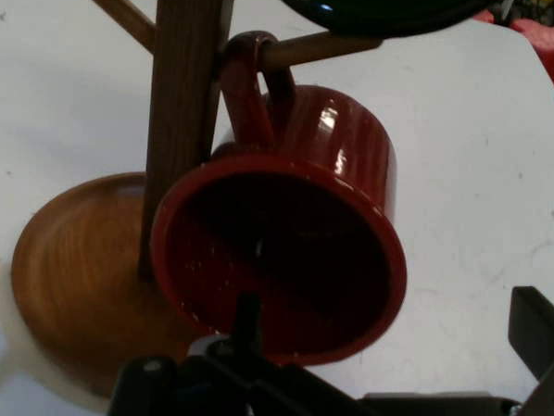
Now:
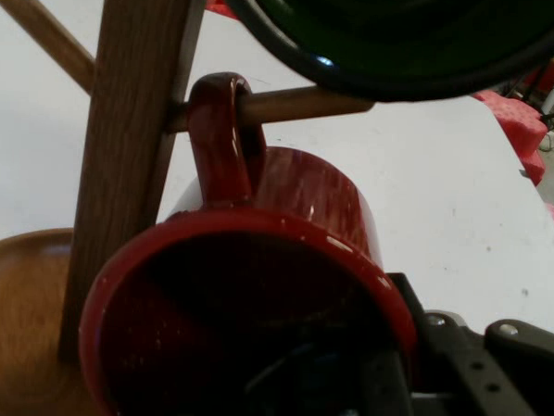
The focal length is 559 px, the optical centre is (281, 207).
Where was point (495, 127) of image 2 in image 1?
[533, 58]
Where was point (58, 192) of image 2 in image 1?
[123, 142]
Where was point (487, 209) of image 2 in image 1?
[521, 139]
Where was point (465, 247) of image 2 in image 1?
[496, 175]
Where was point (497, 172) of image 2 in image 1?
[533, 103]
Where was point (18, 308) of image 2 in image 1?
[102, 238]
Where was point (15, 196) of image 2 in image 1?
[87, 148]
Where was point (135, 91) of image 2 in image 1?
[188, 47]
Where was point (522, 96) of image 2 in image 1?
out of view
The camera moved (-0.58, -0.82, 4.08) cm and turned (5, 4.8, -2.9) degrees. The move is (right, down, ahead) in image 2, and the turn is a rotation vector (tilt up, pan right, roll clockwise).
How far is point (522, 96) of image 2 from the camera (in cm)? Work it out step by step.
Match in image 1: out of view, so can't triangulate
Depth by eye ~ 252.5 cm
